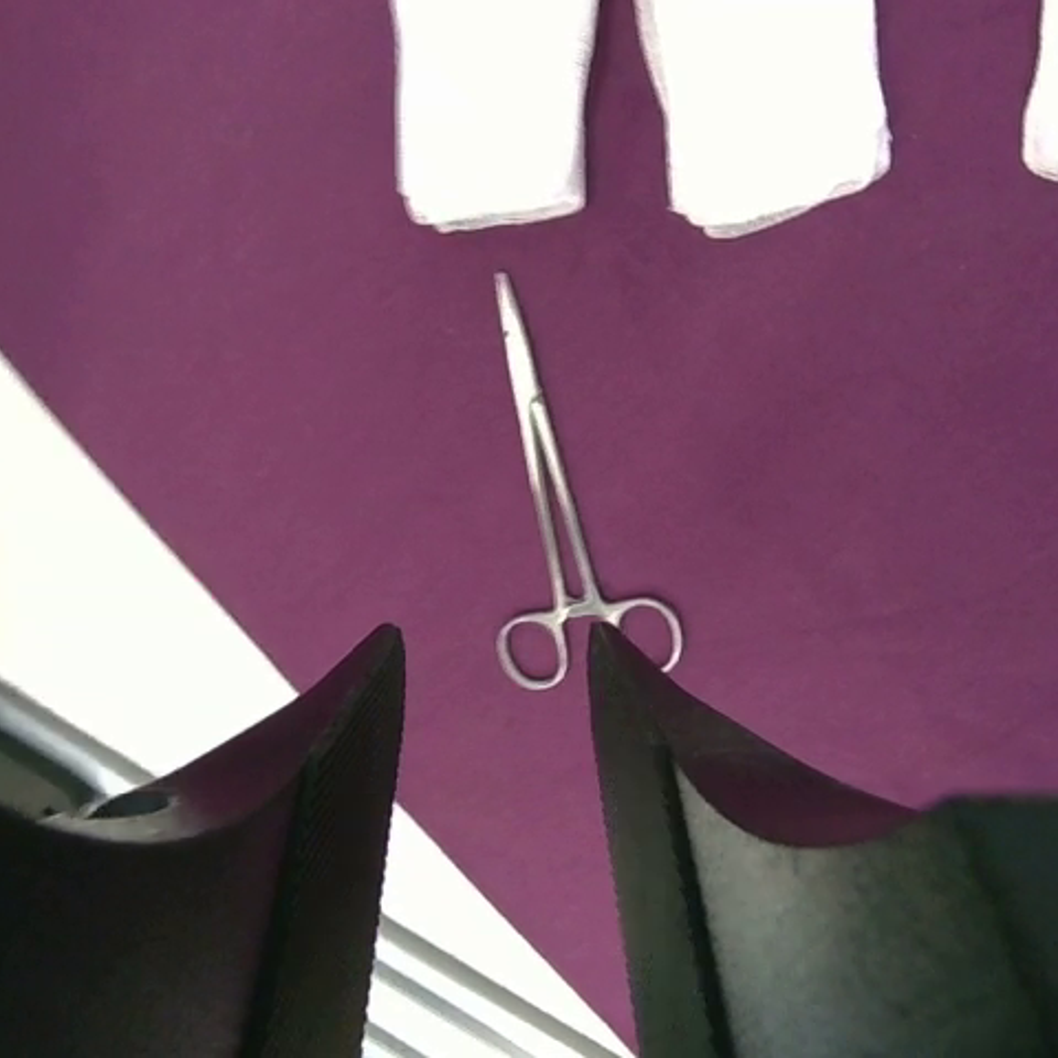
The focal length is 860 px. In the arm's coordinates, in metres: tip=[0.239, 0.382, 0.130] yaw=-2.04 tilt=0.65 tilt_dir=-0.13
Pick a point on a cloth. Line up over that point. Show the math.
Cloth: at (768, 82)
Where the gripper would land: (593, 502)
Gap right in the image ≈ 0.042 m
Gap up in the image ≈ 0.109 m
Image right, in the arm's axes = (cos(yaw), sin(yaw)) = (cos(-2.04), sin(-2.04)) = (-0.452, -0.892)
Image up, in the arm's axes = (-sin(yaw), cos(yaw)) = (0.892, -0.452)
Move = gap right × image right + gap up × image up = 0.042 × (-0.452, -0.892) + 0.109 × (0.892, -0.452) = (0.078, -0.087) m
Goal = tip + move = (0.239, 0.382) + (0.078, -0.087) = (0.317, 0.295) m
Distance to move = √(0.078² + (-0.087)²) = 0.117 m
Lined up to begin with (within 0.02 m)? 0.117 ≥ 0.02, so no
